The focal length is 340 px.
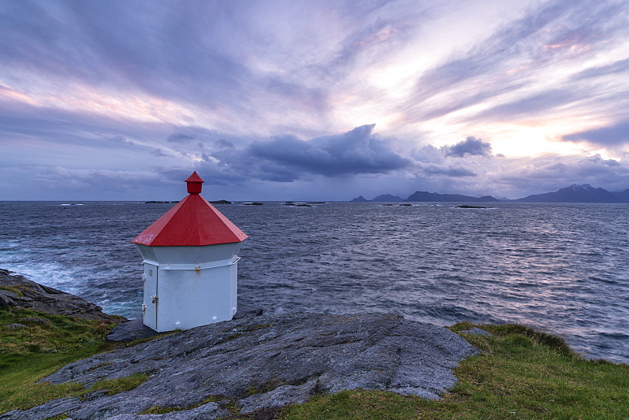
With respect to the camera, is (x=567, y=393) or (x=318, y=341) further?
(x=318, y=341)

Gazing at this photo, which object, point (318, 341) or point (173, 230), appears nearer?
point (318, 341)

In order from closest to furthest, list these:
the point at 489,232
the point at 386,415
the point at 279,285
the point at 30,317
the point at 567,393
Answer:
1. the point at 386,415
2. the point at 567,393
3. the point at 30,317
4. the point at 279,285
5. the point at 489,232

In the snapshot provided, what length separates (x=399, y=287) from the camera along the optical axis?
3080cm

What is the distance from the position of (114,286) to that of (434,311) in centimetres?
2790

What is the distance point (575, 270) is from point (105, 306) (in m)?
45.7

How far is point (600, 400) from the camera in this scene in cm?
722

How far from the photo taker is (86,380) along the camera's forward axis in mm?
9936

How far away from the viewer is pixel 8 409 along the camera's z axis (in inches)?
341

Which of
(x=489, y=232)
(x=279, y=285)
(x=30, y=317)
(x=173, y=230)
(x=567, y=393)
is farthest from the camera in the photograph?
(x=489, y=232)

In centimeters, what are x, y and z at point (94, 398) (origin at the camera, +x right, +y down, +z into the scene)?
(-496, 428, 844)

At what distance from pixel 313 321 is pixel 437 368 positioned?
5.34 m

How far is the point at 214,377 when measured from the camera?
8.48m

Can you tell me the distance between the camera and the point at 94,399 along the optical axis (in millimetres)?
8377

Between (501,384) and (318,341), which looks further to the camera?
(318,341)

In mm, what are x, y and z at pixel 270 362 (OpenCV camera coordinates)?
(-1053, 3799, 8863)

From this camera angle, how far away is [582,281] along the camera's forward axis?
32.2m

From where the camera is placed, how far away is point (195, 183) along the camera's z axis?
14641 mm

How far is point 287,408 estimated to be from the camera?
655 cm

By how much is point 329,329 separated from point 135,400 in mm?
5468

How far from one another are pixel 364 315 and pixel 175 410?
7.17 meters

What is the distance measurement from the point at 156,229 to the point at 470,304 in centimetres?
2253

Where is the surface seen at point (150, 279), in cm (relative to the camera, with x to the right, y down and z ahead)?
(-625, 266, 1381)
